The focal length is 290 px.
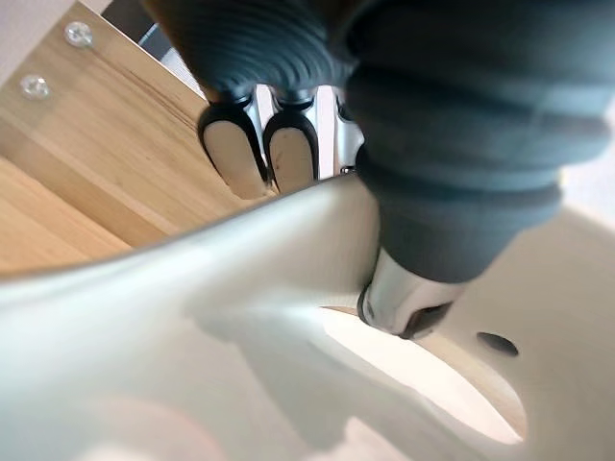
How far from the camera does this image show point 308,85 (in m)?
0.08

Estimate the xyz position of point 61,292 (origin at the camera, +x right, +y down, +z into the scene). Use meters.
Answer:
(-0.075, 0.016, 0.083)

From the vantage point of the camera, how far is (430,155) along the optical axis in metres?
0.06

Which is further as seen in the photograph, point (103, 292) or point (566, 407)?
point (566, 407)

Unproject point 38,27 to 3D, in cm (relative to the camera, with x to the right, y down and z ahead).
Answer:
(-11.7, -8.7, 11.7)

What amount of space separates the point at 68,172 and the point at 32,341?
10.0 cm

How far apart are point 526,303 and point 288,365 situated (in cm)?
7.0

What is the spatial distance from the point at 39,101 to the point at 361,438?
0.18 m

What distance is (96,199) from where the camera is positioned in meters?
0.13

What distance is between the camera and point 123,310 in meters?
0.07

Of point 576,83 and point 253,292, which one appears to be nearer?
point 576,83

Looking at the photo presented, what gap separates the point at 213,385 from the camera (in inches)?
2.40

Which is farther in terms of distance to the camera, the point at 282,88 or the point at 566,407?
the point at 566,407

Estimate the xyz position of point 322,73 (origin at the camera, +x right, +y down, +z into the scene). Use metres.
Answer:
(0.001, -0.039, 0.069)

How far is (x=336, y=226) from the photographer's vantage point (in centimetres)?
8.6

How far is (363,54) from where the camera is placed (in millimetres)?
58

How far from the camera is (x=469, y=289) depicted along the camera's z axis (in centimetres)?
7.9

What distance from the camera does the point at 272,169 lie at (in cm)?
11.4

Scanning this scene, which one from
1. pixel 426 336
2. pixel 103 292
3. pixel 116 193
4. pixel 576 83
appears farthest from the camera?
pixel 116 193

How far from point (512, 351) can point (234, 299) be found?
0.11m

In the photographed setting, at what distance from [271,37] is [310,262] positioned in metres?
0.06

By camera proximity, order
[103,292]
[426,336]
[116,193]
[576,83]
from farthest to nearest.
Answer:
[116,193] > [426,336] > [103,292] > [576,83]
